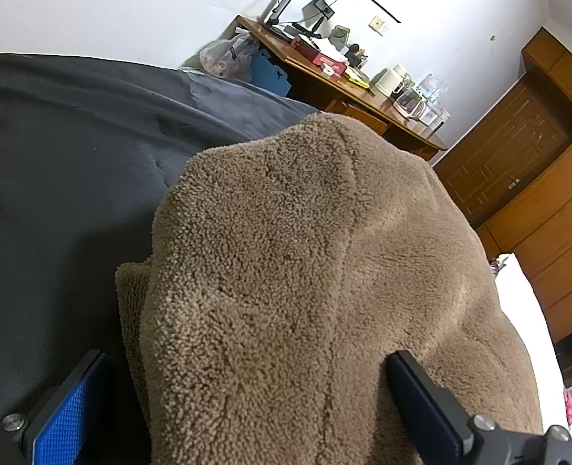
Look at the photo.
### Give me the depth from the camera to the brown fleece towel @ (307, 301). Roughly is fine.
96 millimetres.

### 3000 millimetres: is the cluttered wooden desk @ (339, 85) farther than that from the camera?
No.

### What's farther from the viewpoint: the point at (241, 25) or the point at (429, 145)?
The point at (429, 145).

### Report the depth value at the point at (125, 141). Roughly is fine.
155 millimetres.

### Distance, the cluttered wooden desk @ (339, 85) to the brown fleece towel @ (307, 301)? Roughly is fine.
1448 millimetres.

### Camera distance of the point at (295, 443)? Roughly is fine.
72 millimetres.

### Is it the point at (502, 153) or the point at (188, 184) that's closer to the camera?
The point at (188, 184).

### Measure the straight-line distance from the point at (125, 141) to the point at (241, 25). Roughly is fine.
1622 millimetres.

